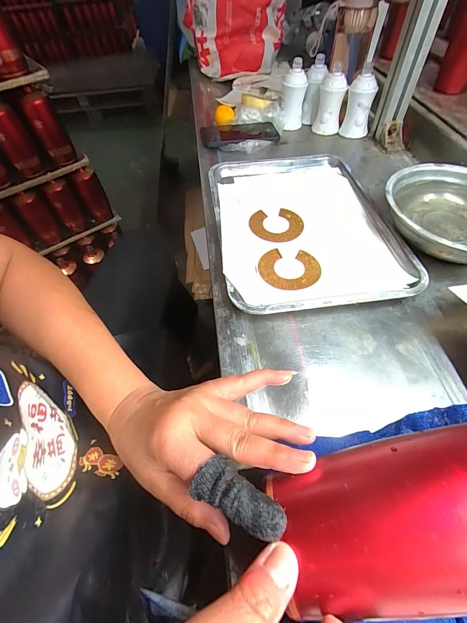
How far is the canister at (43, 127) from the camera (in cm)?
86.2
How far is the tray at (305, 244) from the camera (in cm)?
44.7
